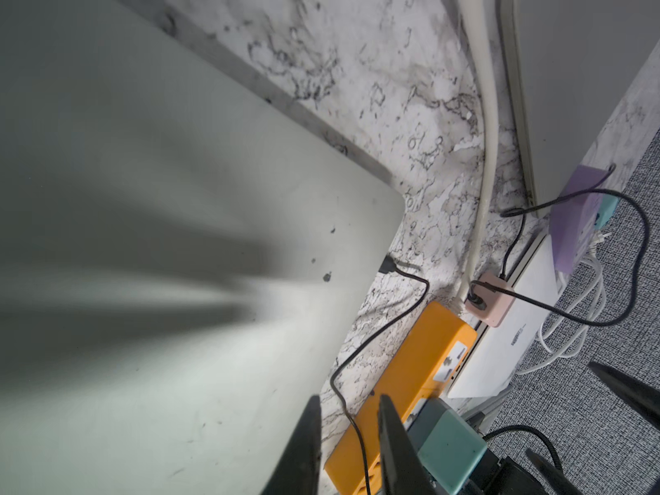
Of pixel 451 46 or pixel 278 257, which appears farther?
pixel 451 46

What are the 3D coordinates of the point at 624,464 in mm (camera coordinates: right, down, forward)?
(598, 414, 527)

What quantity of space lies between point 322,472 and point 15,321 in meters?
0.229

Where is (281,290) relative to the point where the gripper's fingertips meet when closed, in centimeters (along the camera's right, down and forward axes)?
(-2.3, -3.6, 1.2)

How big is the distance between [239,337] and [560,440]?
2.752ft

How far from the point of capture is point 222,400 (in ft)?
0.366

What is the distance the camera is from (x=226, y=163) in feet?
0.256

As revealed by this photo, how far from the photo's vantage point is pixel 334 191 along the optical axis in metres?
0.102

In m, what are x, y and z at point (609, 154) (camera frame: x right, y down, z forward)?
(0.388, -0.121, 0.368)

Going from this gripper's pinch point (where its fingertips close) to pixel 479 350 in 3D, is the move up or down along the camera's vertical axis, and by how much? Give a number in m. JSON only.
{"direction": "down", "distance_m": 0.060}

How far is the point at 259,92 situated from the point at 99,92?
0.041 metres

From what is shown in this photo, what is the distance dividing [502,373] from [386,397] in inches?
18.45

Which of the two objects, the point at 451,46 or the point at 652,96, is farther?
the point at 652,96

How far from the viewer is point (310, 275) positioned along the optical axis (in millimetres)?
113

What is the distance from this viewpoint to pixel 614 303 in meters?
0.569

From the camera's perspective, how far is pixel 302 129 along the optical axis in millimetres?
87

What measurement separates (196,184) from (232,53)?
0.037m

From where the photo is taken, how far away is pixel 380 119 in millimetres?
119

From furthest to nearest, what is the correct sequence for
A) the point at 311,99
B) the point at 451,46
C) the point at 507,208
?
1. the point at 507,208
2. the point at 451,46
3. the point at 311,99

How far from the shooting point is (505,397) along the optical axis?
632 mm

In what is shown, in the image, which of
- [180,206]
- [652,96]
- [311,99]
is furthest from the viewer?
[652,96]

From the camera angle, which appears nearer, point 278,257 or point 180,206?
point 180,206

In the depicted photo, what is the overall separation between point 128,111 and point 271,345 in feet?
0.284

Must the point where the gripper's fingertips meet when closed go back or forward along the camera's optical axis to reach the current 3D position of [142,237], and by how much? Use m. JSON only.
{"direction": "back", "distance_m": 0.020}

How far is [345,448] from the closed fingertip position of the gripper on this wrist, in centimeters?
15.0

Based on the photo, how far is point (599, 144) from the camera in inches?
12.58

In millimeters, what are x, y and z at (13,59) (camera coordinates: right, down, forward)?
(-56, -31, 52)
